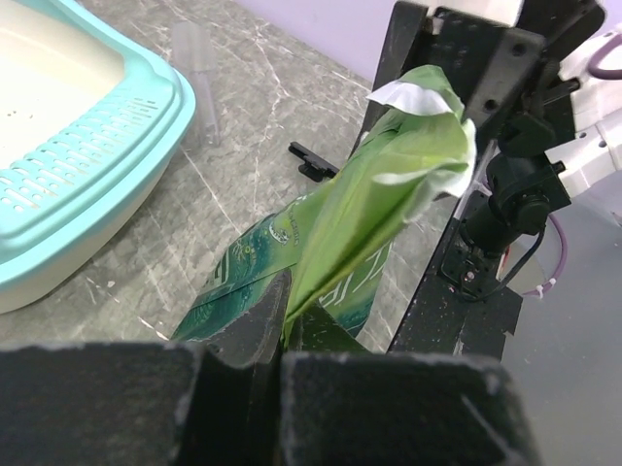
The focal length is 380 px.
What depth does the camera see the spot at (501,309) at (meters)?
The camera is 0.466 meters from the spot at (501,309).
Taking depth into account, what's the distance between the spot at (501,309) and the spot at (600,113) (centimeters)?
About 24.1 centimeters.
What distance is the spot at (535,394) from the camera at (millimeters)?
Its depth is about 406 millimeters.
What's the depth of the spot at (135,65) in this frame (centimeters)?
38.3 centimeters.
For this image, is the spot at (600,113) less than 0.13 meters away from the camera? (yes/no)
No
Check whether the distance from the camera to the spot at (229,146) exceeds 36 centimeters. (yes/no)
Yes
